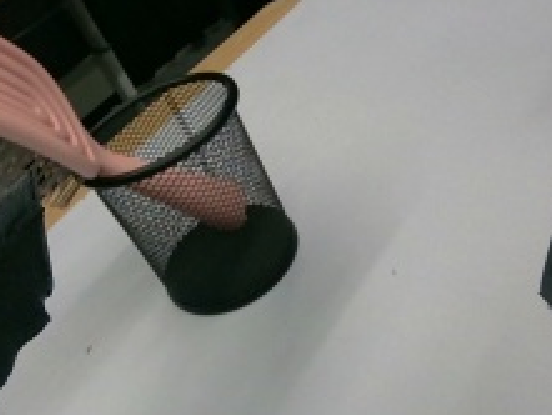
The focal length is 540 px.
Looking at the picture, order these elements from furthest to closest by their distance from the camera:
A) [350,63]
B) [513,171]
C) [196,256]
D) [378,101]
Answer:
[350,63] → [378,101] → [513,171] → [196,256]

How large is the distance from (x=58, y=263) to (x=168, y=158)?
20.6 cm

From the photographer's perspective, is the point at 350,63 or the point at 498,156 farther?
the point at 350,63

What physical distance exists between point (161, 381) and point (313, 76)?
0.291m

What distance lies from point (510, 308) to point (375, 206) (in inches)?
3.96

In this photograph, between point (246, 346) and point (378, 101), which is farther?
point (378, 101)

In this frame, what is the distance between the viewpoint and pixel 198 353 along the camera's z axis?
0.274m

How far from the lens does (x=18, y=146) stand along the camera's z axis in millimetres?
199

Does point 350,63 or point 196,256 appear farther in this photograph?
point 350,63

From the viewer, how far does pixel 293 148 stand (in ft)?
1.279

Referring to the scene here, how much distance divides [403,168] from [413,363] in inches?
5.29

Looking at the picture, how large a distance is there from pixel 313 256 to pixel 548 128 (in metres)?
0.150

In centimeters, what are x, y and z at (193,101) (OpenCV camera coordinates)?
(-4.6, -5.9, 30.0)

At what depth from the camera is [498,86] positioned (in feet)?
1.162

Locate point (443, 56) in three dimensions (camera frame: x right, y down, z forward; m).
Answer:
(0.124, -0.112, 0.408)

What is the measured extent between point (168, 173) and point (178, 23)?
2416mm

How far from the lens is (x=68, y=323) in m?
0.333

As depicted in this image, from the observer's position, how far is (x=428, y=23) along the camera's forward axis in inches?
17.94

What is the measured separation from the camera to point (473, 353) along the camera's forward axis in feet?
0.725

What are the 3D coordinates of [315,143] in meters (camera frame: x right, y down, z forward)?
(0.028, -0.045, 0.384)

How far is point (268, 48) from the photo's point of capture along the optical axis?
549 millimetres

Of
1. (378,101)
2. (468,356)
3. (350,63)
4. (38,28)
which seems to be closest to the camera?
(468,356)

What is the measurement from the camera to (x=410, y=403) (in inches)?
8.43
